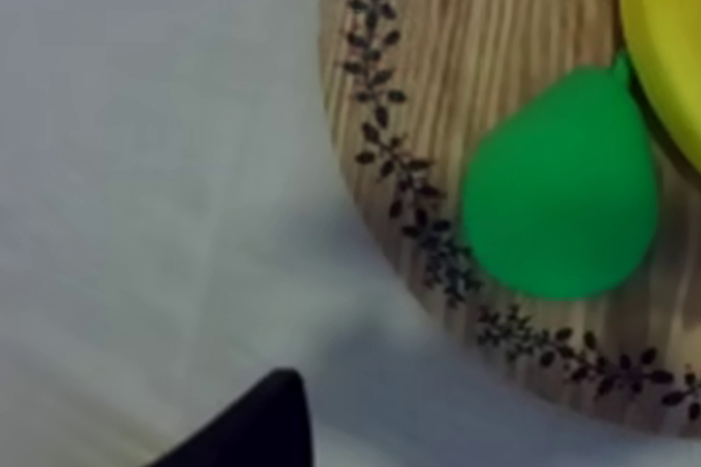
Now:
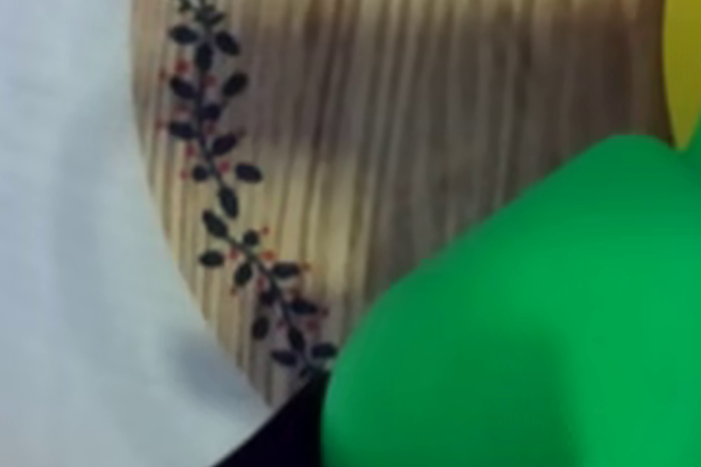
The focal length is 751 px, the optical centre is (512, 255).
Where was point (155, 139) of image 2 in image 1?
[332, 74]
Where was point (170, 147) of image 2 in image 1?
[343, 79]
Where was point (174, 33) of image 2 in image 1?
[351, 4]
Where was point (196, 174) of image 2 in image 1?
[359, 97]
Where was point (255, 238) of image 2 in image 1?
[398, 142]
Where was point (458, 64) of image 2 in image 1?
[538, 26]
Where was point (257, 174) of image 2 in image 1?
[403, 97]
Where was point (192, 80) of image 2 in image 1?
[362, 34]
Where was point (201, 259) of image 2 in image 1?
[358, 158]
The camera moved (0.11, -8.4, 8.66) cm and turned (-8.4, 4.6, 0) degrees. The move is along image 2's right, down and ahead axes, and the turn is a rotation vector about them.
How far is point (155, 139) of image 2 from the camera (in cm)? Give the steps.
In image 1: (332, 74)
Lens distortion: too large to triangulate
Estimated depth ≈ 18.6 cm
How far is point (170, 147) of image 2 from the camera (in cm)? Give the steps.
In image 1: (343, 79)
Lens distortion: too large to triangulate
Estimated depth ≈ 18.7 cm
